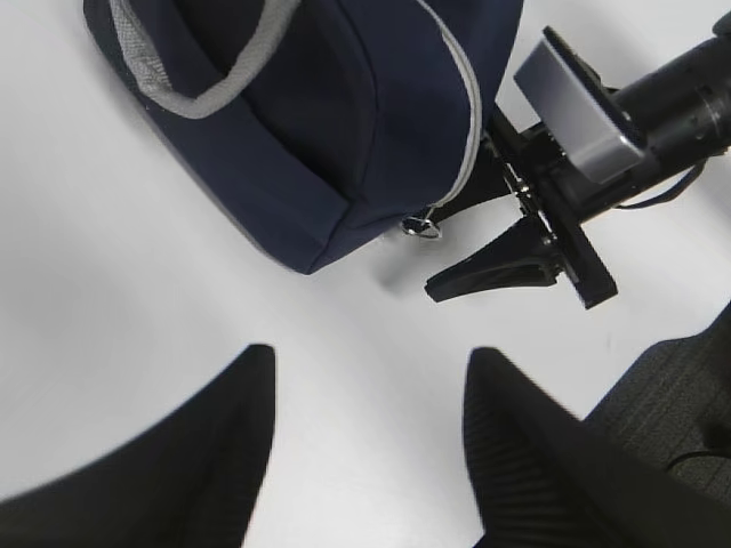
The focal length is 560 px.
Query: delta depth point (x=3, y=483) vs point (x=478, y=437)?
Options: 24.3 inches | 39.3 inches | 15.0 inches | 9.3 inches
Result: 9.3 inches
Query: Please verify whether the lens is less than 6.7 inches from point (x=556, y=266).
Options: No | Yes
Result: No
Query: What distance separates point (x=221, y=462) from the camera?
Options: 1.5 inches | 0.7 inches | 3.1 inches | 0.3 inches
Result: 3.1 inches
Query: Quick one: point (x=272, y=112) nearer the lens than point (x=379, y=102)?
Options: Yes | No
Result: No
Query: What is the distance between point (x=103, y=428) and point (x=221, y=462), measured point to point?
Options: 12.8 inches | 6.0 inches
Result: 12.8 inches
